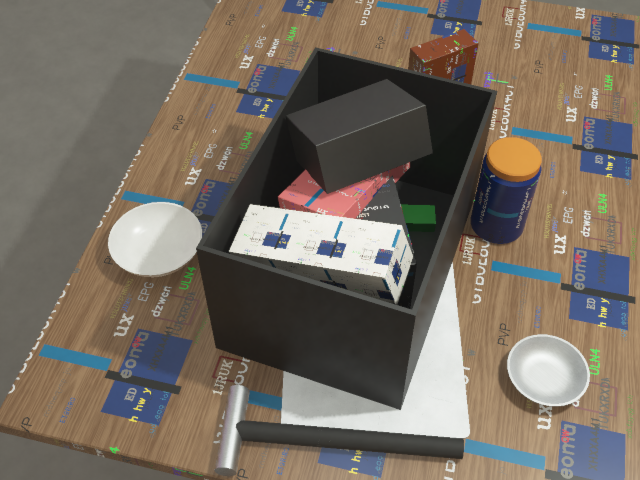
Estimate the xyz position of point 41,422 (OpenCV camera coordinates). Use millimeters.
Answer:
(-353, 231, 1050)

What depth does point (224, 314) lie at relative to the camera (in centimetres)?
103.4

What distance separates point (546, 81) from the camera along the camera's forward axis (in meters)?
1.45

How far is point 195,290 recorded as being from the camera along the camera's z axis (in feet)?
3.86

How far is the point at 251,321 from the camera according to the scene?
3.354 feet

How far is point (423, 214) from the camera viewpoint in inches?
48.34

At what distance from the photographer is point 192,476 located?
3.355ft

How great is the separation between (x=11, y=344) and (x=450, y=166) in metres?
1.12

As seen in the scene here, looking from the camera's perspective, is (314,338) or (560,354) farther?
(560,354)

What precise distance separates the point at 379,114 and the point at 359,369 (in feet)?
1.04

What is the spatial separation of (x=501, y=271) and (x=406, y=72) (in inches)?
12.45

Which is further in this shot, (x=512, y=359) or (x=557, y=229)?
(x=557, y=229)

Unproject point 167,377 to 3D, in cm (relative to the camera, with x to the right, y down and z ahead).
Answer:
(-20.1, 18.1, 108.9)

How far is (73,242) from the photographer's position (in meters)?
2.02

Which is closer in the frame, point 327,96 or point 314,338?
point 314,338

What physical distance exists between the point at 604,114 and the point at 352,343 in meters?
0.69

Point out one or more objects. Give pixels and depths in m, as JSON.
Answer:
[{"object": "bowl", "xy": [155, 239], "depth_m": 1.228}, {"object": "box", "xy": [359, 135], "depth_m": 1.014}]

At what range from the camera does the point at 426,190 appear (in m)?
1.28
